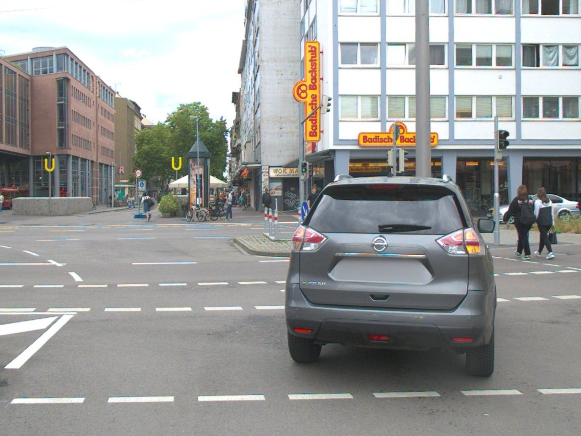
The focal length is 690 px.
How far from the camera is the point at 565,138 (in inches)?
1570

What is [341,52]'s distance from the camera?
127 ft

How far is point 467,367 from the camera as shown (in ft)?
17.6

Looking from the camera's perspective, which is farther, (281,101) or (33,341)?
(281,101)

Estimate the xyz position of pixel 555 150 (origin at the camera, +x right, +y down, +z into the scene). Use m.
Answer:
(15.26, -3.70, 40.36)

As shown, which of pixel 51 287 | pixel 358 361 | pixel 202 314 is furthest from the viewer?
pixel 51 287

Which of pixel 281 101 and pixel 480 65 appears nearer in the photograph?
pixel 480 65

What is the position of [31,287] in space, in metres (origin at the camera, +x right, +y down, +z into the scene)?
(-4.36, 1.11, 11.51)

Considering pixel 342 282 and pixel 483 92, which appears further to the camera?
pixel 483 92

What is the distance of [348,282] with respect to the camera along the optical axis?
5.50m

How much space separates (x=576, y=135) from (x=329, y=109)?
46.8ft

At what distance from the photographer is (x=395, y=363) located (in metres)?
6.34

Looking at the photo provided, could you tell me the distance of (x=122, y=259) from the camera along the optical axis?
1721 cm

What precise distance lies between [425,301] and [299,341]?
106 centimetres

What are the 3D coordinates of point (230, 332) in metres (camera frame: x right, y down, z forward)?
(-0.69, 1.25, 7.93)

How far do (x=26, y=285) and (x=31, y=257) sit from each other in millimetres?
6168

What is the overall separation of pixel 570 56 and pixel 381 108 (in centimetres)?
1140

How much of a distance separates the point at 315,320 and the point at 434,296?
96 centimetres

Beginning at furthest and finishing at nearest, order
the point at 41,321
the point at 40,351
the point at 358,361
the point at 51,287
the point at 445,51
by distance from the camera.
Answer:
the point at 445,51 → the point at 51,287 → the point at 41,321 → the point at 40,351 → the point at 358,361

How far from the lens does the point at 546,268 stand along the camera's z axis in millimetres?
14830

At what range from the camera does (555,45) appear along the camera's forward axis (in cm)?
3983

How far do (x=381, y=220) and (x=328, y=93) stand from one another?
31886 millimetres

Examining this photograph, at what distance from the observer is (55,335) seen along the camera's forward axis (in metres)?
7.55
